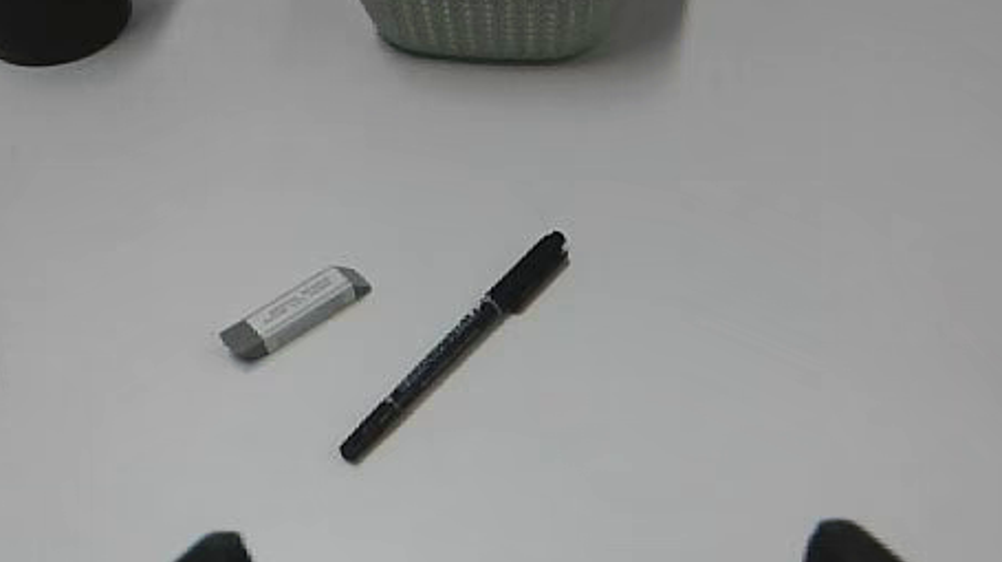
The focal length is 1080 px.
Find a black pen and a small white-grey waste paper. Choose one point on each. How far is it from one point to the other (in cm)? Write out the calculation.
Black pen: at (547, 256), depth ≈ 46.1 cm
Small white-grey waste paper: at (335, 285), depth ≈ 45.0 cm
Gap in the image plane ≈ 8.9 cm
Depth gap = 46.1 − 45.0 = 1.1 cm
Distance = √(gap in the image plane² + depth gap²) = √(8.9² + 1.1²) = 9.0 cm
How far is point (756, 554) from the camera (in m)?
0.39
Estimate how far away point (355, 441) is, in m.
0.41
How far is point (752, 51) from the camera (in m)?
0.55
